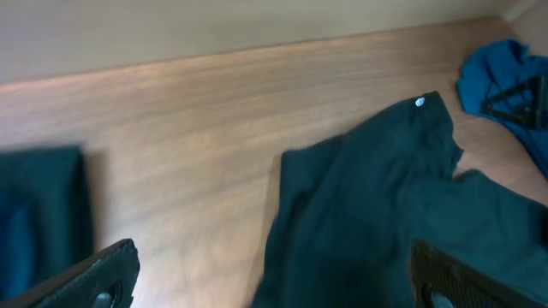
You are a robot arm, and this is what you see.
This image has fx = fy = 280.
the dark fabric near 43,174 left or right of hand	left
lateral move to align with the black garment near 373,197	right 15 centimeters
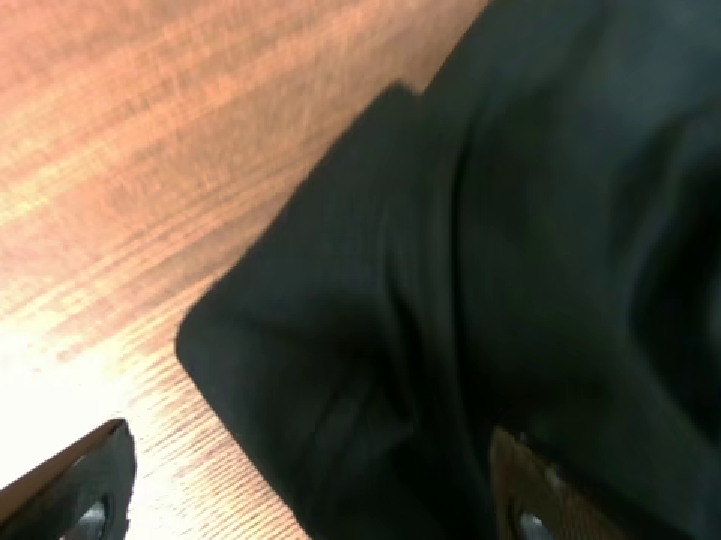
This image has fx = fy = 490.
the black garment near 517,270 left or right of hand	right
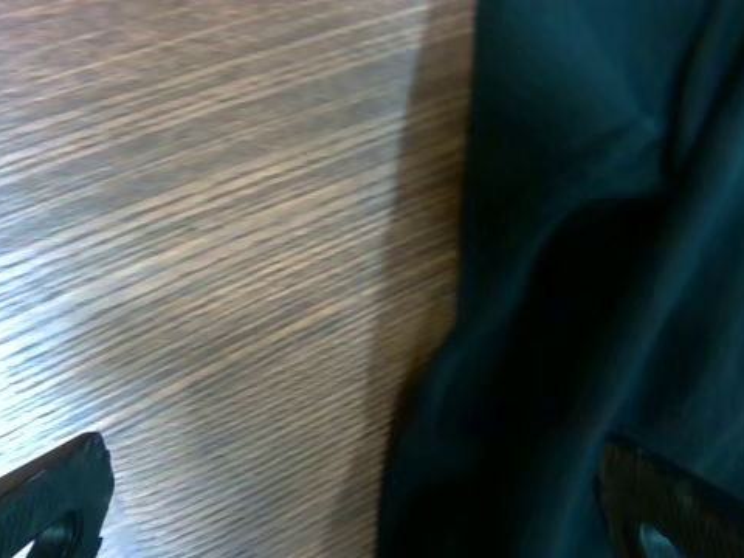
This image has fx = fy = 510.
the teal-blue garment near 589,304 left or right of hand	right
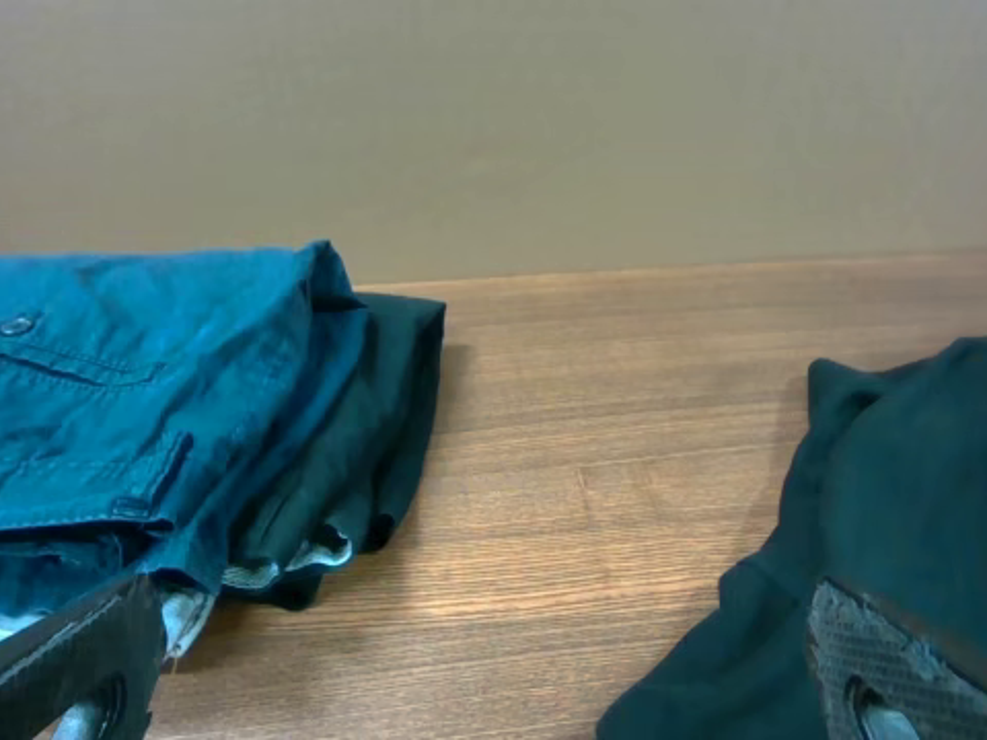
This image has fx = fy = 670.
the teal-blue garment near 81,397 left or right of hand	left
